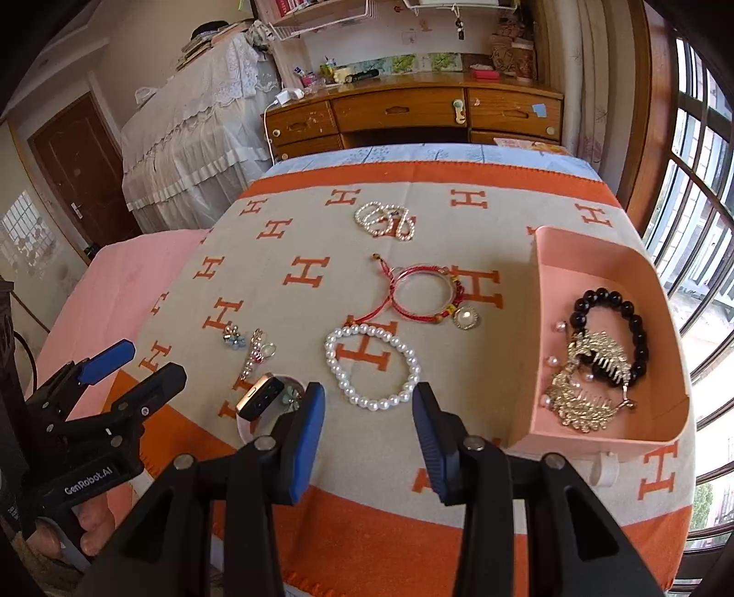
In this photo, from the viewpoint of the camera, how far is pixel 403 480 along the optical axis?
0.513ft

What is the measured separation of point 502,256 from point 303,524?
0.283 m

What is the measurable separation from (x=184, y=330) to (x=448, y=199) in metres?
0.364

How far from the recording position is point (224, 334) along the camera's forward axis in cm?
24.7

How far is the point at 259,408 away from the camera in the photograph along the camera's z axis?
199mm

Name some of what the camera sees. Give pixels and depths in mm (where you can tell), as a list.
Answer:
- red cord bracelet (422, 294)
- white pearl bracelet (373, 366)
- black bead bracelet (615, 321)
- pink box (596, 256): 190 mm

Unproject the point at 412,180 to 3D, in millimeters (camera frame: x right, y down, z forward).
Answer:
(63, -193, 364)

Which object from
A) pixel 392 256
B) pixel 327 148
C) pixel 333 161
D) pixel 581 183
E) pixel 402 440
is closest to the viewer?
pixel 402 440

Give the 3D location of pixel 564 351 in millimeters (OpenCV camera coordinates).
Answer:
(149, 26, 175)

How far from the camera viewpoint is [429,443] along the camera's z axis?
3.39 inches

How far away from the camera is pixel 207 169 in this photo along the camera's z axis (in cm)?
109.9

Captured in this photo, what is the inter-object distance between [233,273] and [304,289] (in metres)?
0.123

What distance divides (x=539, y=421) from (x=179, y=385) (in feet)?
0.756

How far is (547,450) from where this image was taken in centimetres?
13.0

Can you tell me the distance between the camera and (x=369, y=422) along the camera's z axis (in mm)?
185

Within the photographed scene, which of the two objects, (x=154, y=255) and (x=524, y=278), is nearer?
(x=524, y=278)

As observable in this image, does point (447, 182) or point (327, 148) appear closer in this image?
point (447, 182)

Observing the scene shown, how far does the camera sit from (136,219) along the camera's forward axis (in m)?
1.621
